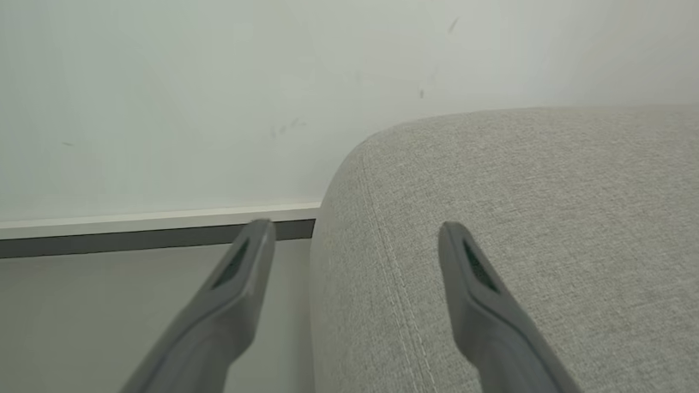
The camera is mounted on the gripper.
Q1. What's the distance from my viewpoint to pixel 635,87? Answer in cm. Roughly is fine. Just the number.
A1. 62

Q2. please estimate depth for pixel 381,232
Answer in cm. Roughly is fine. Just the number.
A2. 26

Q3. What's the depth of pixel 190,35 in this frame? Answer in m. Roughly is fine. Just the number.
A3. 0.51

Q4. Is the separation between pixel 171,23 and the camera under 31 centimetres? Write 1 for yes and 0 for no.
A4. 0

